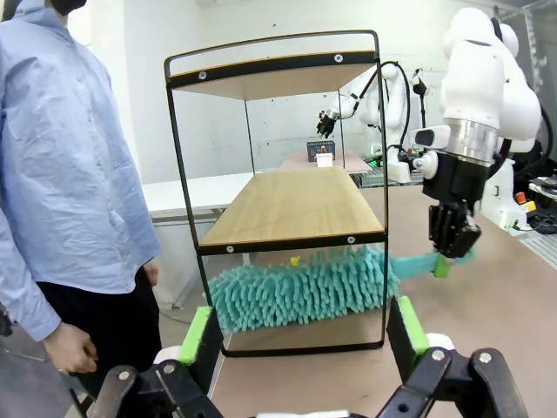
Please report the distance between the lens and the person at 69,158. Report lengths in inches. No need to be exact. 16in
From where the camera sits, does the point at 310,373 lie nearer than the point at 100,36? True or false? true
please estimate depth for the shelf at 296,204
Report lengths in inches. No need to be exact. 17in
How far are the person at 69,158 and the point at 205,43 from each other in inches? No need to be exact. 126in
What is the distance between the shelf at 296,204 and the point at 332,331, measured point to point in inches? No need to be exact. 7in
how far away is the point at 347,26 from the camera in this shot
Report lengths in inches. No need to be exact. 115in
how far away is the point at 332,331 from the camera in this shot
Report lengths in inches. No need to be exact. 16in
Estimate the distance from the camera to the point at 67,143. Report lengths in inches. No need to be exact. 16in
